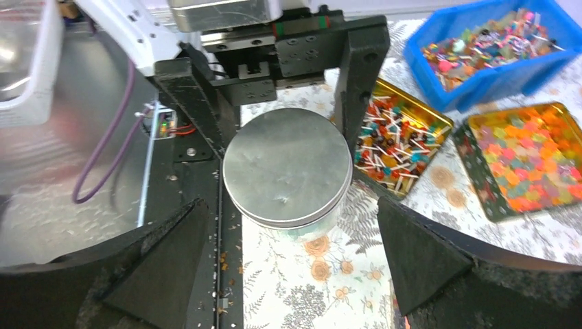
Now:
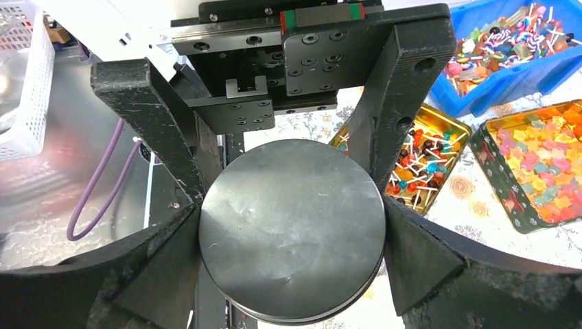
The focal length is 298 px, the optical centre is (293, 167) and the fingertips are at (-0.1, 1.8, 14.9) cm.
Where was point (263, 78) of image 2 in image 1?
[265, 63]
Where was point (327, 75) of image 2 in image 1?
[309, 62]
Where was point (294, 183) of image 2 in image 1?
[287, 138]
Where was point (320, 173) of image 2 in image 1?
[305, 130]
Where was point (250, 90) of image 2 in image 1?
[257, 73]
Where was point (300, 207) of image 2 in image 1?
[292, 154]
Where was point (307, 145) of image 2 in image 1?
[297, 112]
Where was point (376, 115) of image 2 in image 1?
[344, 90]
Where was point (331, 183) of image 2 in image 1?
[313, 137]
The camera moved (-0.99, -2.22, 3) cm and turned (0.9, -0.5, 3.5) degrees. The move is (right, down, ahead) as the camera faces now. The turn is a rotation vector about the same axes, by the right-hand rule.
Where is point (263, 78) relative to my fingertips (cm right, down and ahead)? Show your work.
Same point in image 1: (265, 63)
Lens distortion: small
With the camera's turn undone = (265, 63) rotated by (-0.9, 0.5, -3.5) degrees = (262, 70)
Disparity in y = 70 − 78 = -8 px, too small to triangulate
Depth ≈ 15.3 cm
Right of the camera = (x − centre x) × depth ÷ focal length = (263 − 293) × 15.3 ÷ 298 = -1.5 cm
Down from the camera = (y − centre y) × depth ÷ focal length = (78 − 167) × 15.3 ÷ 298 = -4.6 cm
Offset = (right, down, depth) − fingertips = (-1.5, -4.6, 15.3) − (-0.1, 1.8, 14.9) = (-1.4, -6.4, 0.4) cm
Would the fingertips close on that exact spot? no
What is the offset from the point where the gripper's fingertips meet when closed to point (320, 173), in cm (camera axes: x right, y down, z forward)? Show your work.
Same point in image 1: (305, 130)
Lens distortion: small
With the camera's turn undone = (305, 130) rotated by (-0.9, 0.5, -3.5) degrees = (305, 134)
Disparity in y = 134 − 173 = -39 px
Pixels from centre = 134 − 167 = -33 px
Depth = (focal length × move down − pixels from centre × move ahead) ÷ disparity = (298 × (-2.22) − (-33) × 3) ÷ (-39) = (-661.56 − (-99)) ÷ (-39) = -562.56 ÷ (-39) = 14.4 cm
Right of the camera = (x − centre x) × depth ÷ focal length = (320 − 293) × 14.4 ÷ 298 = 1.3 cm
Down from the camera = (y − centre y) × depth ÷ focal length = (173 − 167) × 14.4 ÷ 298 = 0.3 cm
Offset = (right, down, depth) − fingertips = (1.3, 0.3, 14.4) − (-0.1, 1.8, 14.9) = (1.4, -1.5, -0.5) cm
Would the fingertips close on that exact spot? maybe
